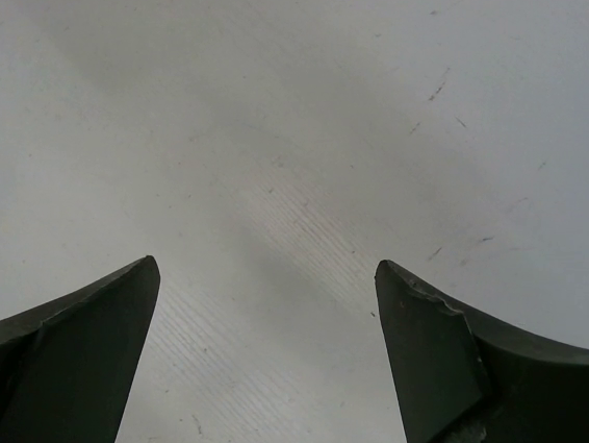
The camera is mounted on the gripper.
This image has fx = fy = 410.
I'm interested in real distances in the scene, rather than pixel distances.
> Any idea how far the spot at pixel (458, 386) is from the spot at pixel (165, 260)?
275 mm
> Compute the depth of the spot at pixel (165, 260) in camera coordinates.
321 mm
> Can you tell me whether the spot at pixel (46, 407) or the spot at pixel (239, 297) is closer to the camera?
the spot at pixel (46, 407)
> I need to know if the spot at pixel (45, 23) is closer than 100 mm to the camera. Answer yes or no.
no
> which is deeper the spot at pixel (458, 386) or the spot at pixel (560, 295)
the spot at pixel (560, 295)
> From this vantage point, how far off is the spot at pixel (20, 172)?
323 mm
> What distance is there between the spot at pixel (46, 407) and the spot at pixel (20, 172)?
309 mm
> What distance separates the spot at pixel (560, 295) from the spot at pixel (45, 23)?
480 mm
